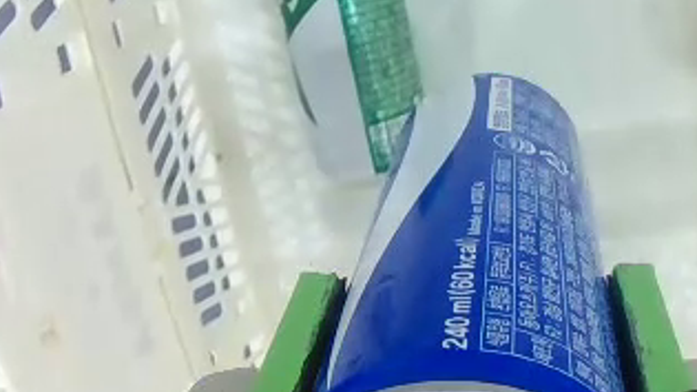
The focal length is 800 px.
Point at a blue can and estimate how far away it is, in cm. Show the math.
Position in the image: (474, 249)
Edge pixels: (335, 331), (616, 331)
Apparent size = 616 - 335 = 281 px
Real size ~ 4.4 cm
Depth = focal length * real size / apparent size = 800 * 4.4 / 281 = 12.5 cm
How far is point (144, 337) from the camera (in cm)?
27.8
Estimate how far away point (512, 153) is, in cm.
16.1
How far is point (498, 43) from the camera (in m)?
0.349
